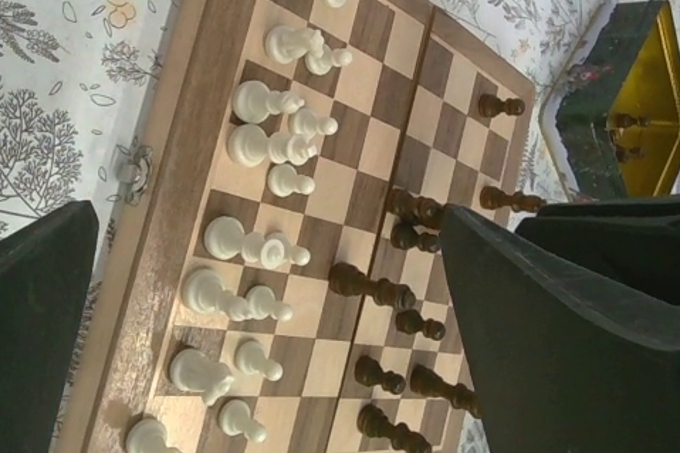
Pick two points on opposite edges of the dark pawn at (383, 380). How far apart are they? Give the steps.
True span ≈ 2.9 cm
Edges: (355, 364), (402, 392)
Span in the image = √((402 - 355)² + (392 - 364)²) = 55 px
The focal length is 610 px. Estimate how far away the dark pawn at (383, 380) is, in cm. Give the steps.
Depth = focal length × true span / span in the image = 610 × 2.9 / 55 = 32.2 cm
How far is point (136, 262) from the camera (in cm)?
25.2
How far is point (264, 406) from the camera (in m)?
0.301
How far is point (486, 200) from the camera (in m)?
0.417
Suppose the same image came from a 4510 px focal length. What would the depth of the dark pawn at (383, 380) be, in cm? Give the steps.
Depth = focal length × true span / span in the image = 4510 × 2.9 / 55 = 237.8 cm
